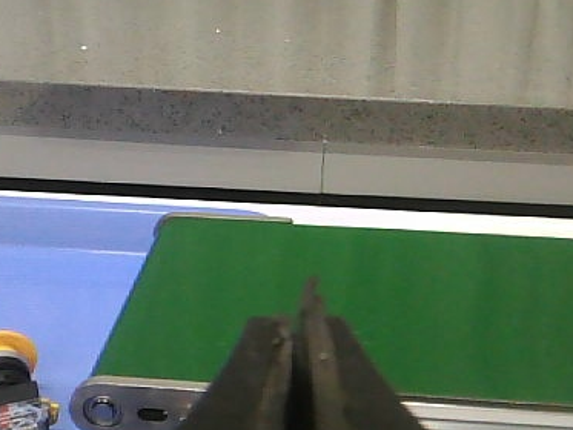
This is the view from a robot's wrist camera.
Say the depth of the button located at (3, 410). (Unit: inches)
roughly 13.5in
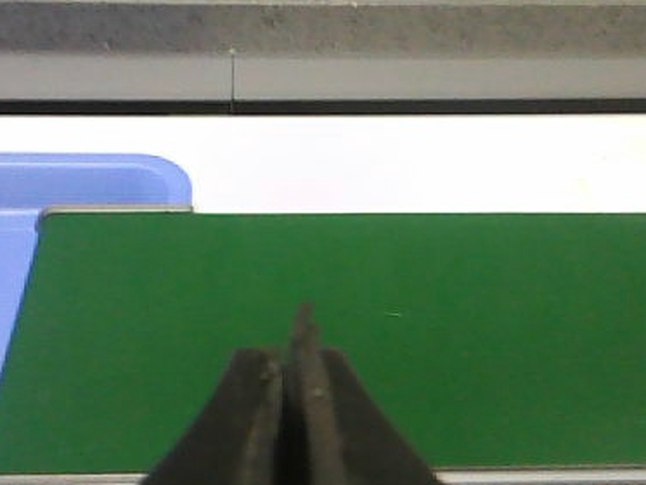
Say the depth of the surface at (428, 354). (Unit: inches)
roughly 15.1in
